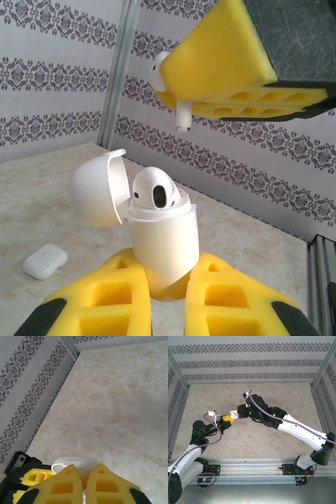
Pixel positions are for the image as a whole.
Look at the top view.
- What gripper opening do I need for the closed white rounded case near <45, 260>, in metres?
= 0.055
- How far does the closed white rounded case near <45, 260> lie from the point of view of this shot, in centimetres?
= 39.3
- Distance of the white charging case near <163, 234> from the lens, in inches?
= 2.9
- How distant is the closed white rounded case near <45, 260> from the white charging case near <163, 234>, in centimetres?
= 37.9
